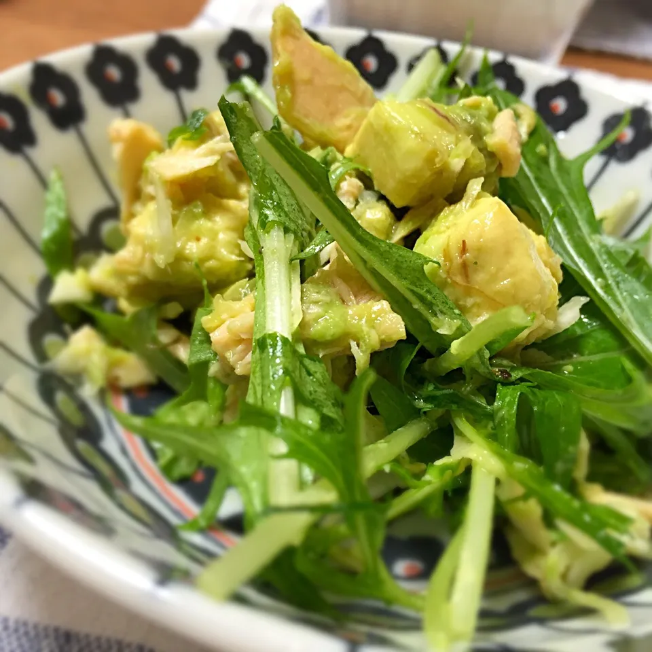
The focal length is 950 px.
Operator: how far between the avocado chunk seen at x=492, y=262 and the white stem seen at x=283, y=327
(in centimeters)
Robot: I get 3.8 centimeters.
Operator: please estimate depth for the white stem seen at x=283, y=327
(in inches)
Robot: Roughly 6.1 inches.
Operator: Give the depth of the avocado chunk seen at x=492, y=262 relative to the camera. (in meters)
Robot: Roughly 0.163 meters.
